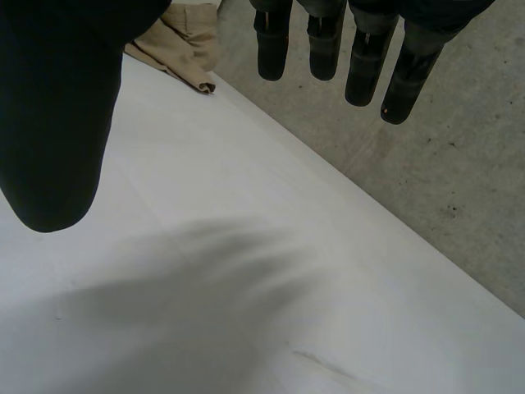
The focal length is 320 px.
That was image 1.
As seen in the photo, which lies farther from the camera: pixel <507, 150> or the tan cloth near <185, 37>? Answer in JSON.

{"answer": "tan cloth near <185, 37>"}

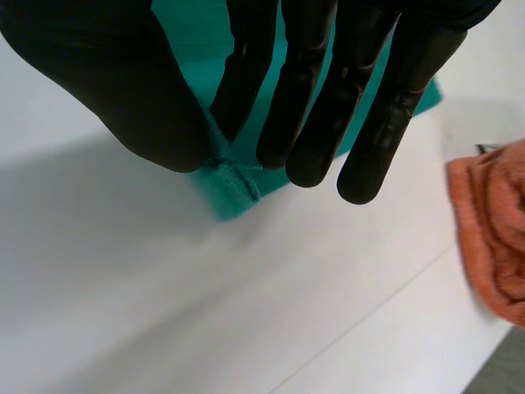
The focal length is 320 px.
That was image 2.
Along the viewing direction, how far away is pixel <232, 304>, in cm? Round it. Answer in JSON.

{"answer_cm": 21}

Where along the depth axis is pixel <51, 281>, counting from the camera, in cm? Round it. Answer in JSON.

{"answer_cm": 17}

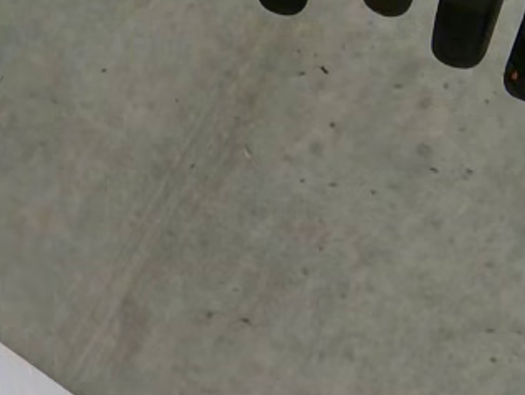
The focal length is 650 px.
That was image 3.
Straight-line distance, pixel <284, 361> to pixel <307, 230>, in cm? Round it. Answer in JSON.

{"answer_cm": 13}

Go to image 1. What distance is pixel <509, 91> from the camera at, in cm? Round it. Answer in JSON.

{"answer_cm": 54}

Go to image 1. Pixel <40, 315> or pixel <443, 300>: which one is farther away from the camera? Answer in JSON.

{"answer": "pixel <443, 300>"}

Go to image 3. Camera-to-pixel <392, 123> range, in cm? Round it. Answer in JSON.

{"answer_cm": 64}

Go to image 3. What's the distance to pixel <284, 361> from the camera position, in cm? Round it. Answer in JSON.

{"answer_cm": 64}

